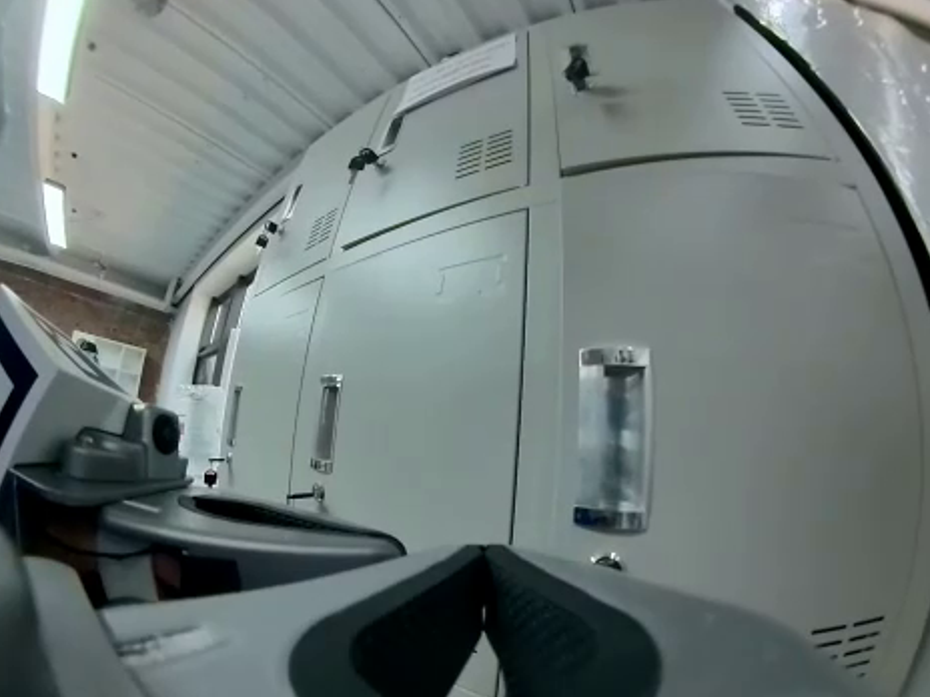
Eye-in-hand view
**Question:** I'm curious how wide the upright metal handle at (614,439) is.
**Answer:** about 4.6 centimetres

